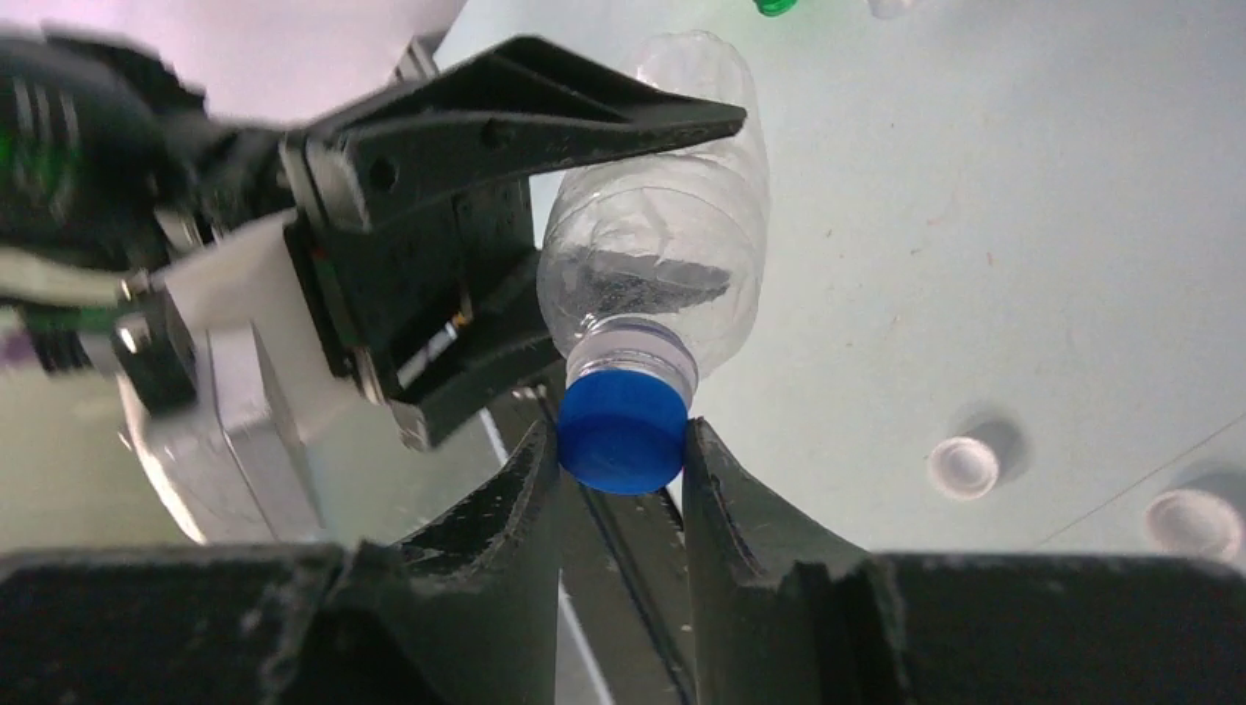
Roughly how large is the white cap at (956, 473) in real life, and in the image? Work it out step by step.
Actual size ≈ 3.2 cm
Opposite edges: (940, 491), (985, 445)
Size in pixels = √((985 - 940)² + (491 - 445)²) = 64 px
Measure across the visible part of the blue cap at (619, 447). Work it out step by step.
Actual size ≈ 2.7 cm
Opposite edges: (615, 492), (627, 371)
Size in pixels = √((627 - 615)² + (492 - 371)²) = 122 px
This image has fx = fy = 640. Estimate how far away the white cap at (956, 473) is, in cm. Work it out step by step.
Depth = focal length · actual size / size in pixels = 640 · 3.2 / 64 = 32.0 cm
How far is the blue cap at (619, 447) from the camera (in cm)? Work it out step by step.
Depth = focal length · actual size / size in pixels = 640 · 2.7 / 122 = 14.2 cm
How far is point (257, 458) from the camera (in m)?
0.130
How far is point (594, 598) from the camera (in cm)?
46.6
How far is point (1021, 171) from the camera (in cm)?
31.7
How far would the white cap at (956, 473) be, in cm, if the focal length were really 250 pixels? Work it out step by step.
Depth = focal length · actual size / size in pixels = 250 · 3.2 / 64 = 12.5 cm
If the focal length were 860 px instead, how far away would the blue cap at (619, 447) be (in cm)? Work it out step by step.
Depth = focal length · actual size / size in pixels = 860 · 2.7 / 122 = 19.0 cm
